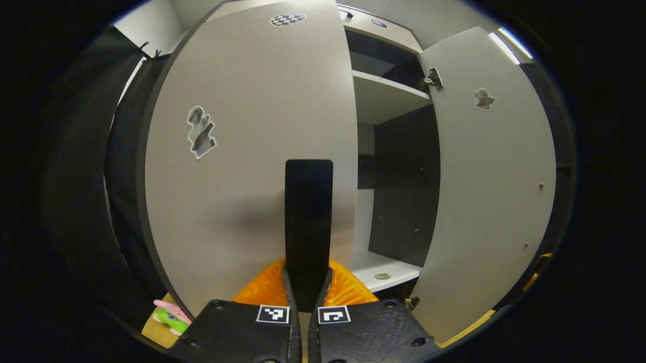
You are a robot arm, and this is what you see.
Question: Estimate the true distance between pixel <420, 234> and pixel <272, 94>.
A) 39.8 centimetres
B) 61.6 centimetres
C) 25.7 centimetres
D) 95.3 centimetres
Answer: A

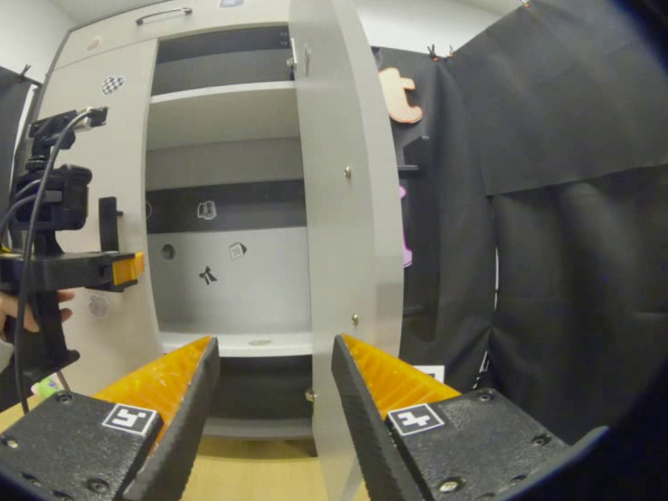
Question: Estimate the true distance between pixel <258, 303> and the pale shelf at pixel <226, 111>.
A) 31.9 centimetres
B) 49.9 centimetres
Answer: B

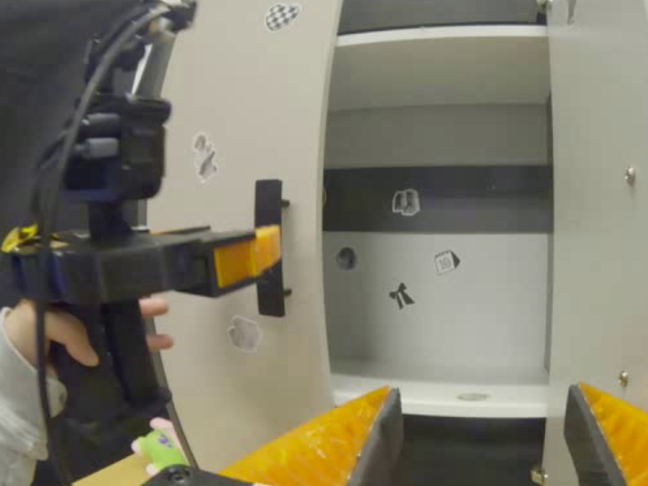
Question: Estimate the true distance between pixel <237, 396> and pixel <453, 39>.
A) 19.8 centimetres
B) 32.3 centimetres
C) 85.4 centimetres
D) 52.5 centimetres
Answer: D

